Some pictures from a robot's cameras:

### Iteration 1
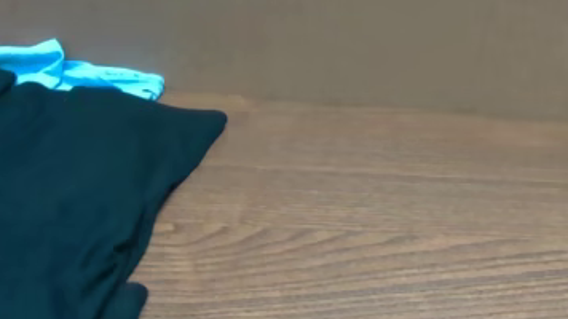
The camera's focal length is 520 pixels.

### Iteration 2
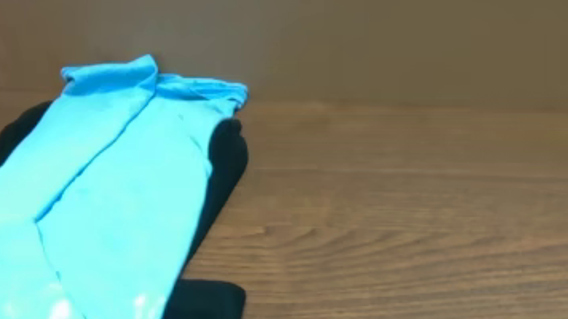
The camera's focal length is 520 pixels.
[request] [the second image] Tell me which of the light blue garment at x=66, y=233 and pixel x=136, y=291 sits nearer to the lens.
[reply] pixel x=136, y=291
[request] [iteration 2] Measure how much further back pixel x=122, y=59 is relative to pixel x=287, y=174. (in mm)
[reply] 160
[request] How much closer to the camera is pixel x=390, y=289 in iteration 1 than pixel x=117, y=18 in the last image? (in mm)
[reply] 264
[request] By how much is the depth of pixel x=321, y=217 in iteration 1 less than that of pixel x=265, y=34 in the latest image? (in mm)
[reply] 171
